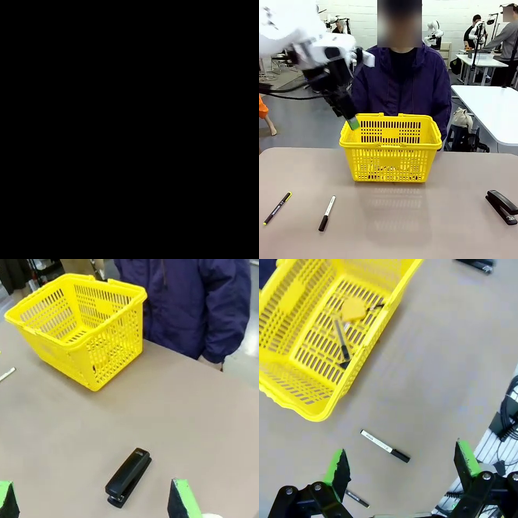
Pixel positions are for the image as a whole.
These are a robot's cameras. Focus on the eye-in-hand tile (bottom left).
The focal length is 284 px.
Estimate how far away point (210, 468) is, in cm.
50.2
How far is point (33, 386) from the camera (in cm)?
82.7
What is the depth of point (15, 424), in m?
0.74
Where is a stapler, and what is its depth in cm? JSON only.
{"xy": [128, 477], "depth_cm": 50.3}
